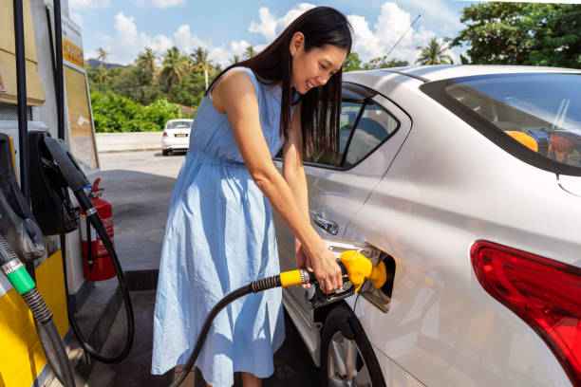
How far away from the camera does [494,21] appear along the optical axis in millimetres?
20344

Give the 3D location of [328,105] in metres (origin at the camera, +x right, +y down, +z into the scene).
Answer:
(0.16, -0.37, 1.77)

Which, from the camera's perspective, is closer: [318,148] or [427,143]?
[427,143]

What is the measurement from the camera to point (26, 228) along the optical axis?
1470 mm

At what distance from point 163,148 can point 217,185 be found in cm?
1649

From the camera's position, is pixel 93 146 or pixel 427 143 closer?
pixel 427 143

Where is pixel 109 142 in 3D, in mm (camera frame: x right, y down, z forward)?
(-8888, -2496, 20625)

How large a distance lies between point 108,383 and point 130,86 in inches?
2769

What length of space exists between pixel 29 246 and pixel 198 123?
73 cm

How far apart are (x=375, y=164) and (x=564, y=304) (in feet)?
2.79

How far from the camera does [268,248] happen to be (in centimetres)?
171

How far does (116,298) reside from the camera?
122 inches

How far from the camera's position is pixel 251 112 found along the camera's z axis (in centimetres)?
132

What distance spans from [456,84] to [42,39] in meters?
2.09

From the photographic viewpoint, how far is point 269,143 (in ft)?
5.37

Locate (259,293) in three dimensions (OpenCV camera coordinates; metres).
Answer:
(-0.13, 0.41, 1.70)

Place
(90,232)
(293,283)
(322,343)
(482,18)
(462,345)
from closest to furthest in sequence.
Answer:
(462,345) < (293,283) < (322,343) < (90,232) < (482,18)

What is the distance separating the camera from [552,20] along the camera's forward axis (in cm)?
1694

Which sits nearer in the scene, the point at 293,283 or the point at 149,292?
the point at 293,283

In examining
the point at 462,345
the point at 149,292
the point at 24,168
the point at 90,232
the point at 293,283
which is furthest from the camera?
the point at 149,292

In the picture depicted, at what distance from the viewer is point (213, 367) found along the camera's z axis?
1.67m

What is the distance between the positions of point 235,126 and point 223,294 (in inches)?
27.4

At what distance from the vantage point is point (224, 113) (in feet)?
4.92
